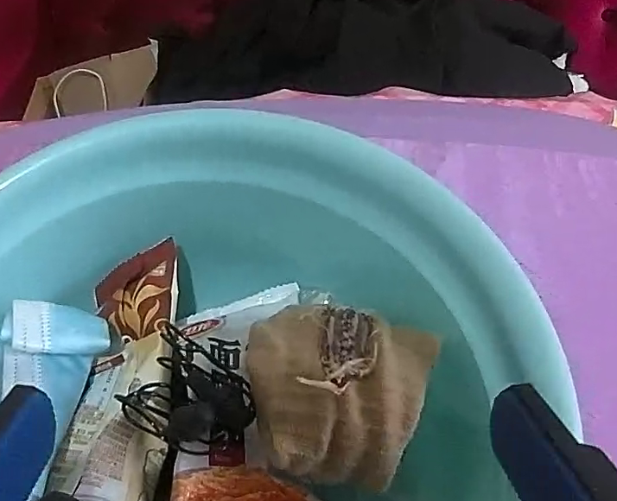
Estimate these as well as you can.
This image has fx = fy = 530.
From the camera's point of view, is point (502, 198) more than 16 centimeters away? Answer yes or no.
Yes
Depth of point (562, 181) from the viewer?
29.5 centimeters
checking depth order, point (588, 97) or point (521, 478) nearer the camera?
Point (521, 478)
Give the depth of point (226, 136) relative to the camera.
21.4 centimeters
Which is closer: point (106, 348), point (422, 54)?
Point (106, 348)
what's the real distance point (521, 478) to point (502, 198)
21.9 centimeters
